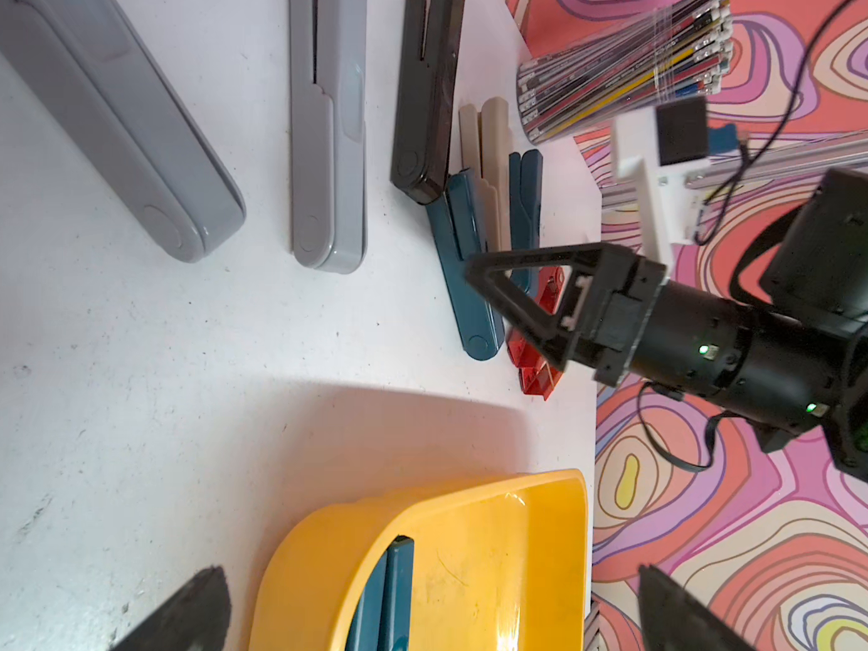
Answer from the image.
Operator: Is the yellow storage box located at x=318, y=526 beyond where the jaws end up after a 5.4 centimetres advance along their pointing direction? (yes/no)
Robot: yes
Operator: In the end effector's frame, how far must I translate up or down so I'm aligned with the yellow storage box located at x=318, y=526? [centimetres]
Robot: down by 6.6 centimetres
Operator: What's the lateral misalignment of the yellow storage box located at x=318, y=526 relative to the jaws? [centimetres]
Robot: left by 5.0 centimetres
